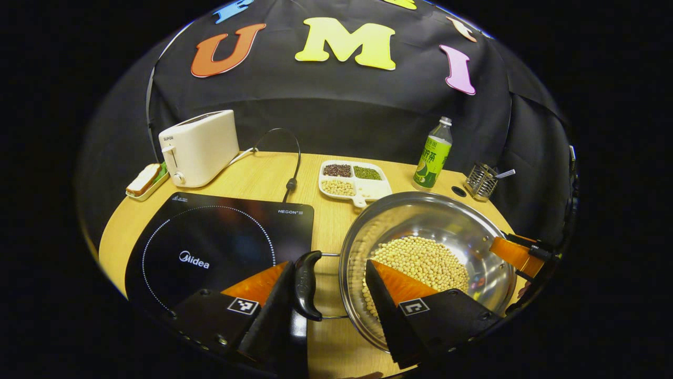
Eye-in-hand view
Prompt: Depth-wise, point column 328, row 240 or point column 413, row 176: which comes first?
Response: Point column 328, row 240

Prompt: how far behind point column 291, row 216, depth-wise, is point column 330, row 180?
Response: 10.9 centimeters

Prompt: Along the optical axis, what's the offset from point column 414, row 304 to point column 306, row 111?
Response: 43.0 centimeters

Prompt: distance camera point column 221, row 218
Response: 20.5 centimeters

